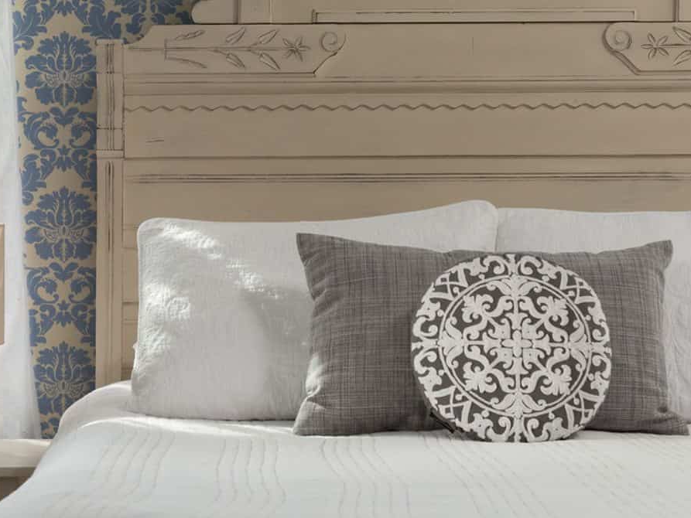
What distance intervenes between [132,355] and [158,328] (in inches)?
19.2

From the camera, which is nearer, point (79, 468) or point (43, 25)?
point (79, 468)

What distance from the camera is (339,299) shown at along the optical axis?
1769mm

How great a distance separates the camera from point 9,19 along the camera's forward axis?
2.46 metres

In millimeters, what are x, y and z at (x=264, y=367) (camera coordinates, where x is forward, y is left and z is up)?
(1865, 144, -192)

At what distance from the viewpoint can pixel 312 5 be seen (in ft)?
8.01

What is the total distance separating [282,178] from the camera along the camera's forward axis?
242cm

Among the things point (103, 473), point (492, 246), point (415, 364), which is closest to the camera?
point (103, 473)

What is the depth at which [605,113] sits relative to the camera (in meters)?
2.44

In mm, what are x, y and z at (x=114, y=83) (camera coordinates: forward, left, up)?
(2376, 526, 399)

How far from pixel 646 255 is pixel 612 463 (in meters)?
0.49

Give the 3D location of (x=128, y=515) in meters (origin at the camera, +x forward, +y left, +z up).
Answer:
(1.12, 0.23, -0.27)

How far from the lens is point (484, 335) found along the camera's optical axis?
169 cm

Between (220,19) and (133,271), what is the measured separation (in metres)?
0.62

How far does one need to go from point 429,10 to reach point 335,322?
991mm

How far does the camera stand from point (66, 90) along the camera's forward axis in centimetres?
252

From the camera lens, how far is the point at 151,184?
240 cm

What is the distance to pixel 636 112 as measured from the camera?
245 cm

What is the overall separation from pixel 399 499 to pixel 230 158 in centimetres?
133

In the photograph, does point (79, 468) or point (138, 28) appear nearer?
point (79, 468)

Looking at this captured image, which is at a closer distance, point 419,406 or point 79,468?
point 79,468

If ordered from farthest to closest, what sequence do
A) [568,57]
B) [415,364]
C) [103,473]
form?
[568,57], [415,364], [103,473]

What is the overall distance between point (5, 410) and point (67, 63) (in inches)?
33.4
